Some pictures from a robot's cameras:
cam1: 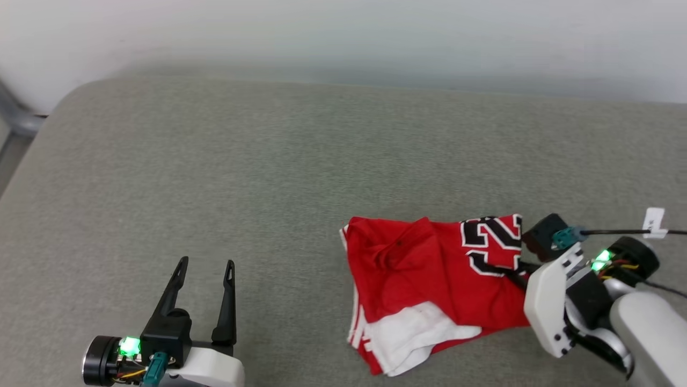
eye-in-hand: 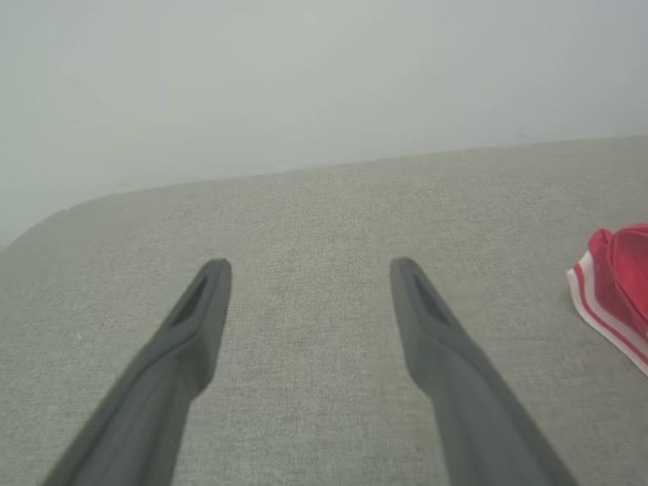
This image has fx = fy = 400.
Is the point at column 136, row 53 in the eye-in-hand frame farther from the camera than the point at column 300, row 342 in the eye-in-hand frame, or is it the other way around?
point at column 136, row 53 in the eye-in-hand frame
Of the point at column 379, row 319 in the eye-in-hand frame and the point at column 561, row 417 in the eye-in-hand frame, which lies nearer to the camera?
point at column 561, row 417 in the eye-in-hand frame
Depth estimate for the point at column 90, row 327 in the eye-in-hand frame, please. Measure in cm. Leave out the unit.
27.4
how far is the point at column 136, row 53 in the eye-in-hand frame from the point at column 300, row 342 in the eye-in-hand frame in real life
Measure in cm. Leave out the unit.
53.9
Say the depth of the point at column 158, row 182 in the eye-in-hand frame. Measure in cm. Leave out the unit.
69.1
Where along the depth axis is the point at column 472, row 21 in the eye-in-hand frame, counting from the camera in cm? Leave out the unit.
53.6
